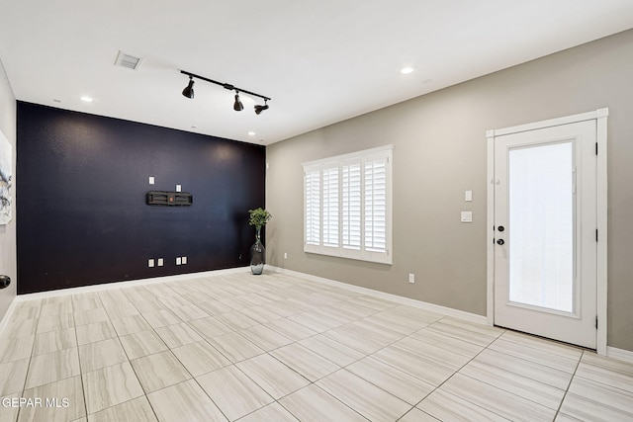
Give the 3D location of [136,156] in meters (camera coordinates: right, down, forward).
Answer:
(-3.20, -0.97, 5.15)

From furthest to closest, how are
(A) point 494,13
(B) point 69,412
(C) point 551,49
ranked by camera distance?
(C) point 551,49 > (A) point 494,13 > (B) point 69,412

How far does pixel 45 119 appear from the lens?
4.35m

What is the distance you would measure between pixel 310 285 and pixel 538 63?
4.34m

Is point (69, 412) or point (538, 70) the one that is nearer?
point (69, 412)

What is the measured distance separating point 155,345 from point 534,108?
4506 mm

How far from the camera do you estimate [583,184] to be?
272 centimetres

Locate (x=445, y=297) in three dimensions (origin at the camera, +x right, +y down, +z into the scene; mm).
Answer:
(1636, 1103, 3666)

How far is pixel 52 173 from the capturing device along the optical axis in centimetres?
440

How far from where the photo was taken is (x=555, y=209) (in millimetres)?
2893

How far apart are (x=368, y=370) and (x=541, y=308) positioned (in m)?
2.00

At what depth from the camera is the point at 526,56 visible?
2.96 m

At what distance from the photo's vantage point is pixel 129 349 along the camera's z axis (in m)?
2.68

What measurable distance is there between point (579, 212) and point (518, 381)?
168cm

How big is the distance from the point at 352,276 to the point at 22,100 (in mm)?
5550

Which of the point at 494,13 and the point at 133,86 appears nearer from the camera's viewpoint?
the point at 494,13

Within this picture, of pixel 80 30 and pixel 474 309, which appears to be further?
pixel 474 309

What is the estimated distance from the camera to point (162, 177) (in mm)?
5422

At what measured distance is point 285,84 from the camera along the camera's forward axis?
3.62 m

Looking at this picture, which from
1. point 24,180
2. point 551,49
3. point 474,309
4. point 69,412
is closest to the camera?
point 69,412

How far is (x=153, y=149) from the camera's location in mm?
5324

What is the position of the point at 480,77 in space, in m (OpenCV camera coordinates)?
(1.92, -1.57, 3.40)

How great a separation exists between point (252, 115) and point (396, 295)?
3.60m
